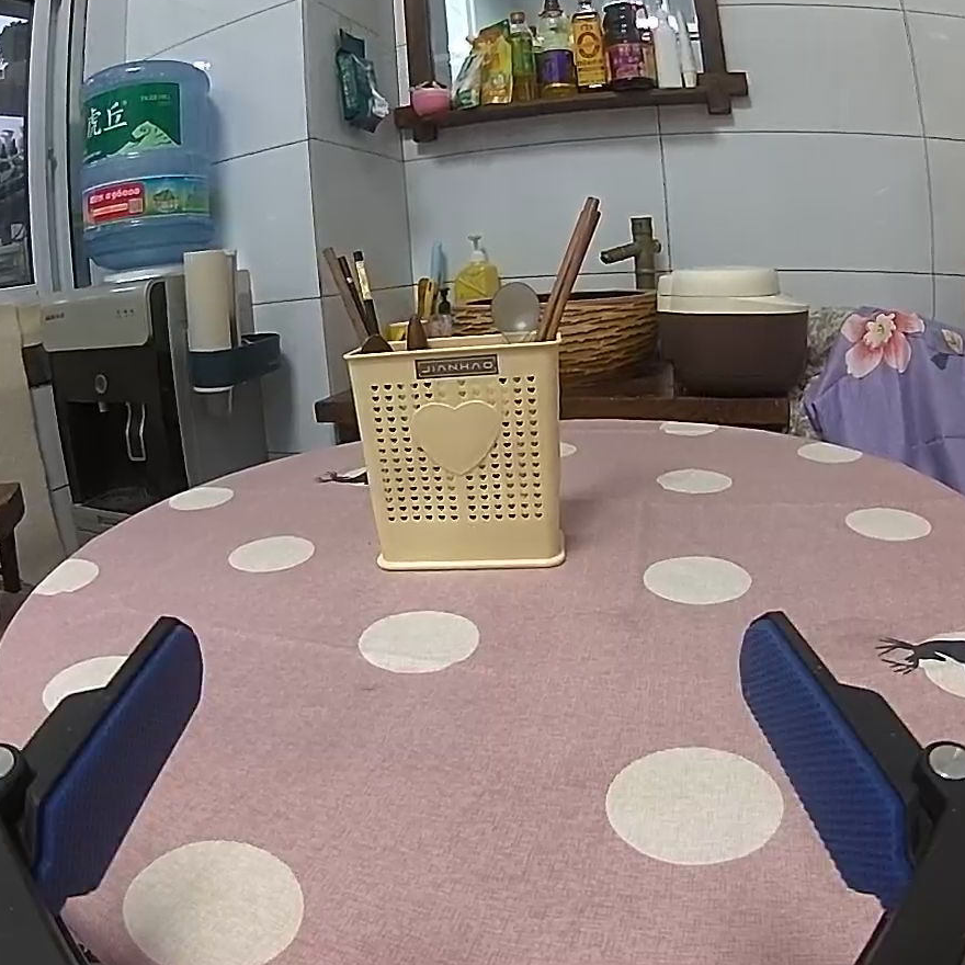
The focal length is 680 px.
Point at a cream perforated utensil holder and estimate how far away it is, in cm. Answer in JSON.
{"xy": [460, 420], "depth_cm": 43.7}
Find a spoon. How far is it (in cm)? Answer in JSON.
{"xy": [514, 302], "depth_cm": 47.8}
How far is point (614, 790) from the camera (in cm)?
24.1
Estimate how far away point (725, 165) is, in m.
1.267
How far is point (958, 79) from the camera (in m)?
1.024
